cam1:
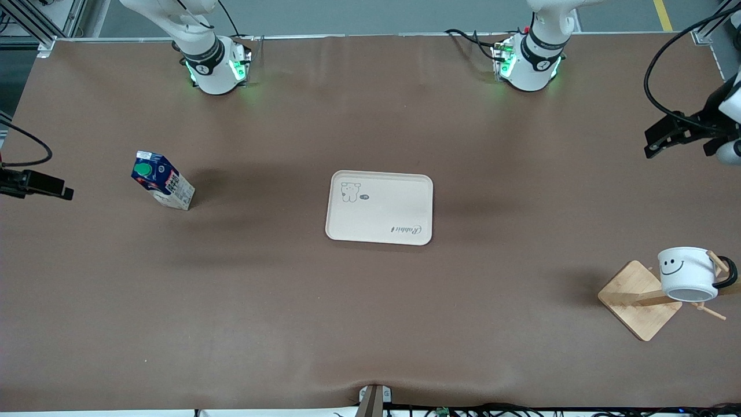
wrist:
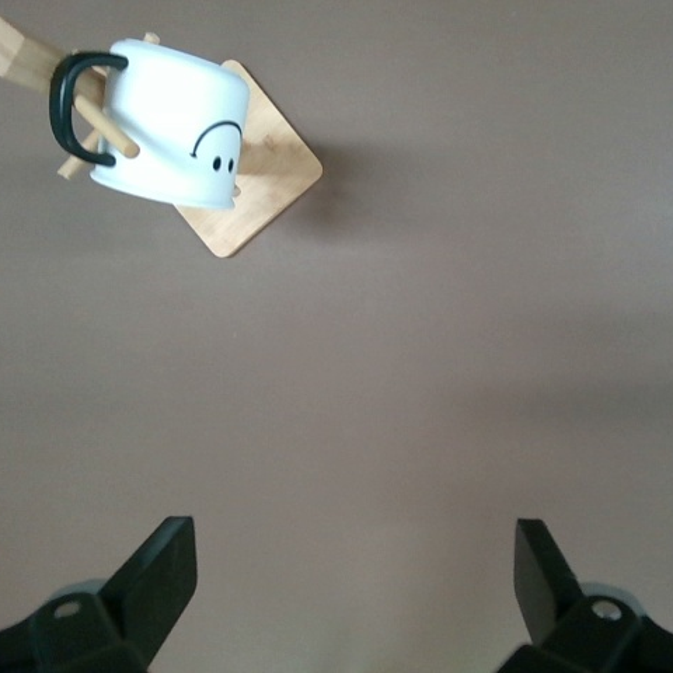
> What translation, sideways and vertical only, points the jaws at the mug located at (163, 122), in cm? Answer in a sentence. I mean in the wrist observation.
The in-plane displacement between the gripper axis and the mug located at (163, 122) amounts to 12.4 cm to the left and 17.8 cm up.
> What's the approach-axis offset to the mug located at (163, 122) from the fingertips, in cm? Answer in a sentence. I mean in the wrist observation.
Along the gripper's pointing direction, the mug located at (163, 122) lies ahead of the fingertips by 17.0 cm.
